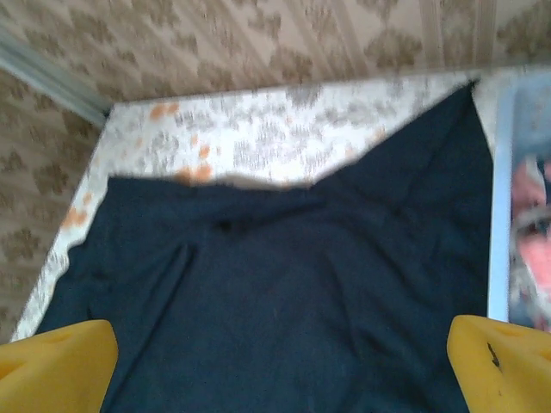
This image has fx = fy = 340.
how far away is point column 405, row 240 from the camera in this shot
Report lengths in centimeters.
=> 33.9 centimeters
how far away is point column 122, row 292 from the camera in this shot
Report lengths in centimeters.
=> 48.6 centimeters
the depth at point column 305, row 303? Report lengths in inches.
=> 14.3 inches
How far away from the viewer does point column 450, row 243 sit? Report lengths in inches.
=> 12.6 inches
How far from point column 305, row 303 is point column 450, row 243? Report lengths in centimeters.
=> 15.9 centimeters
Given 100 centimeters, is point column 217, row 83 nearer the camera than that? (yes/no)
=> yes
